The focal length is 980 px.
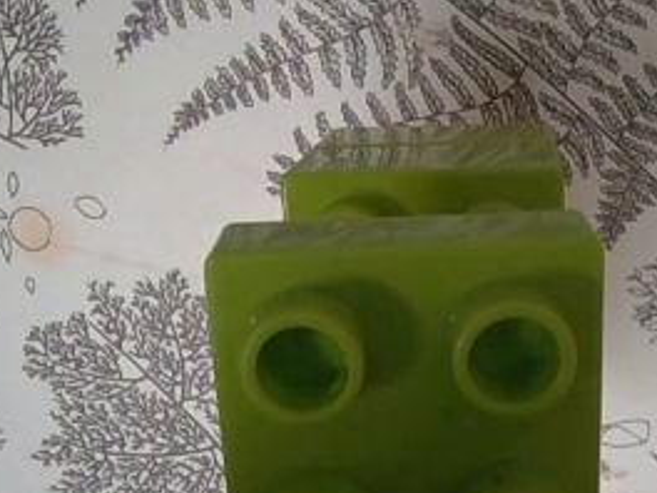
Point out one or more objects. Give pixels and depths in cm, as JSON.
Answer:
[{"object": "lime-green brick", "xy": [411, 456], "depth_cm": 8.0}]

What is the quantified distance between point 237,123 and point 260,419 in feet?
0.374

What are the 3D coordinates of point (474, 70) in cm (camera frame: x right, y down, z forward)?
(2.7, -3.2, 17.7)

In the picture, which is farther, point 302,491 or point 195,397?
point 195,397

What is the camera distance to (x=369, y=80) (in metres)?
0.181

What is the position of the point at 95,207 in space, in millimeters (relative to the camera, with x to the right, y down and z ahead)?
(-46, -8, 197)

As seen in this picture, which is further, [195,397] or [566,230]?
[195,397]

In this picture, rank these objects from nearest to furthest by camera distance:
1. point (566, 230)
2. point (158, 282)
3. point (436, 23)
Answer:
point (566, 230)
point (436, 23)
point (158, 282)

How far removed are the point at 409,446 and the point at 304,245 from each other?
1.9cm

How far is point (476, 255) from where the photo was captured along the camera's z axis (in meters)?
0.077

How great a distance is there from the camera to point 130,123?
7.53 inches

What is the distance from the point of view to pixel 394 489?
81mm

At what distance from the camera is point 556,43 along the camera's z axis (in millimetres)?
173

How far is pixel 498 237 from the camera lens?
0.255ft

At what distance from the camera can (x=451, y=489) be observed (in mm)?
81

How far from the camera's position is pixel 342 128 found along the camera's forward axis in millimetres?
183
